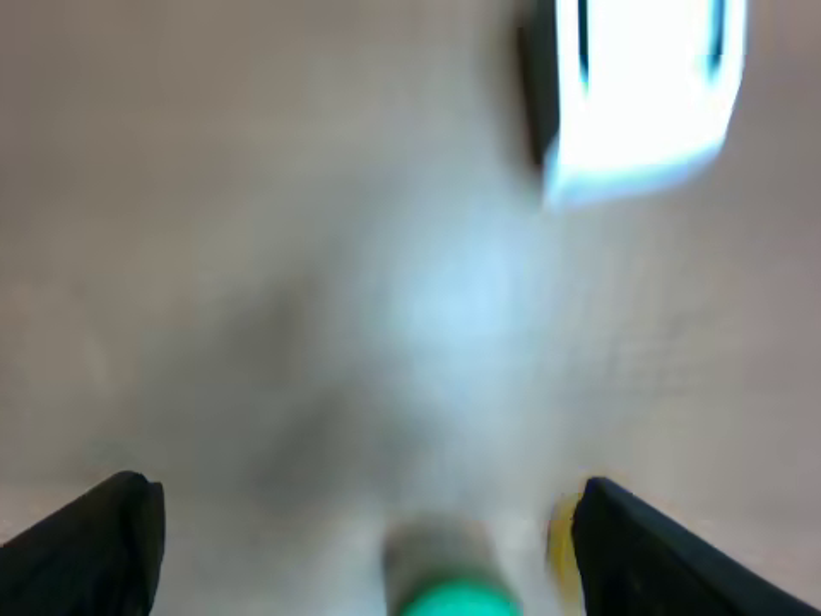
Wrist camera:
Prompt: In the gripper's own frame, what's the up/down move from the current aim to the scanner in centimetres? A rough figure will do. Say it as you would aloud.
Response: Up: five centimetres.

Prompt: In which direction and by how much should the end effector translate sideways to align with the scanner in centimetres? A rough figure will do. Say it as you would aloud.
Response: Right: thirteen centimetres.

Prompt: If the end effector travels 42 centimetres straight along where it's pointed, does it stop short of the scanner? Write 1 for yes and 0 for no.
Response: 0

